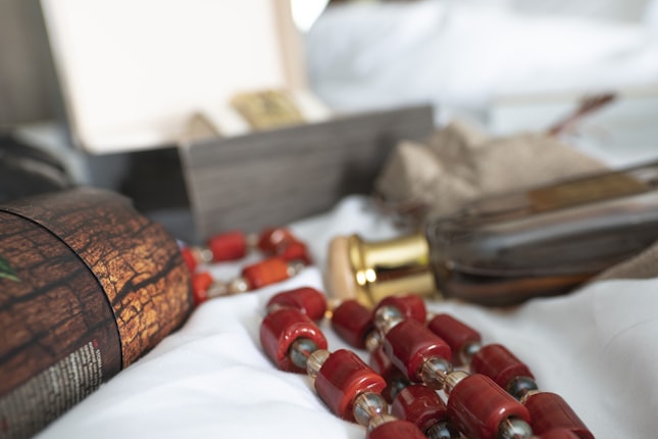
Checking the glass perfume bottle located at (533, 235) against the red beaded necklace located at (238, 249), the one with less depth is the glass perfume bottle.
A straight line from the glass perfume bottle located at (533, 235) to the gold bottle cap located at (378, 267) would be 45 mm long.
